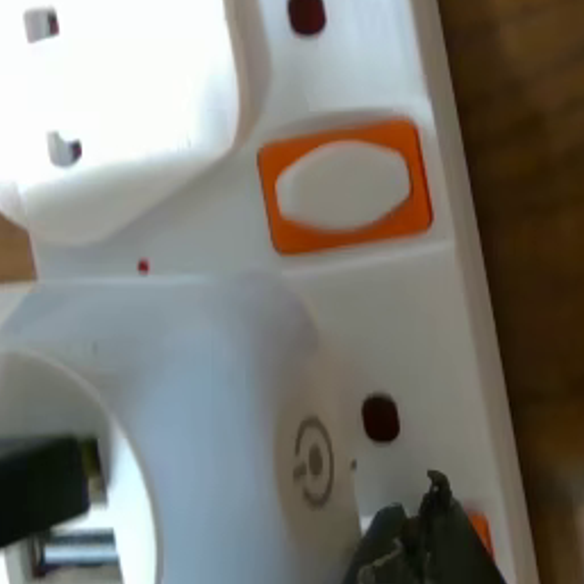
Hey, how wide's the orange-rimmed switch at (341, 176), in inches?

0.8

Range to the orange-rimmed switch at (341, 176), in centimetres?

9.9

